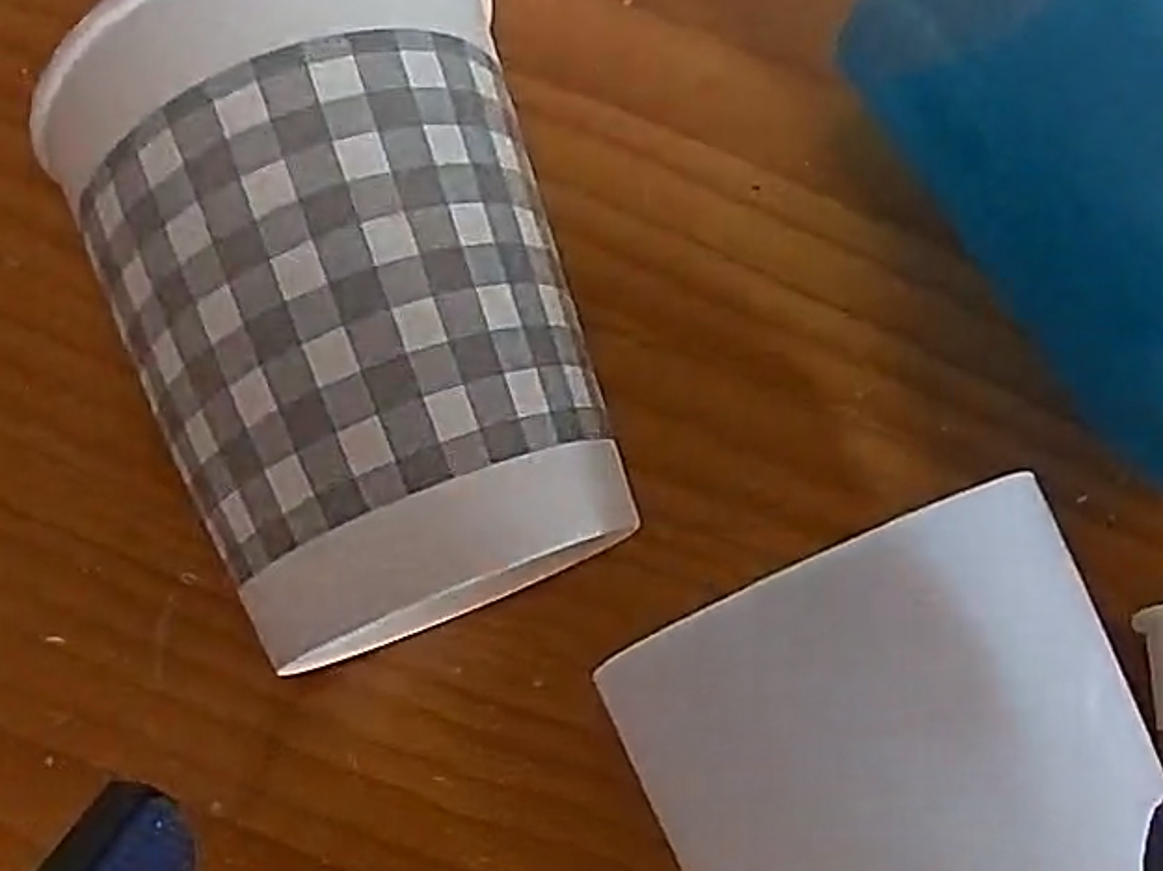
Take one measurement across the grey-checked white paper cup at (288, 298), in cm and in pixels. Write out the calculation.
Physical size: about 5.6 cm
Edges: (134, 368), (538, 185)
Size in pixels = sqrt((538 - 134)^2 + (368 - 185)^2) = 444 px
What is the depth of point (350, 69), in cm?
12.7
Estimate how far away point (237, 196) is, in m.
0.123
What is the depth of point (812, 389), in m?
0.198
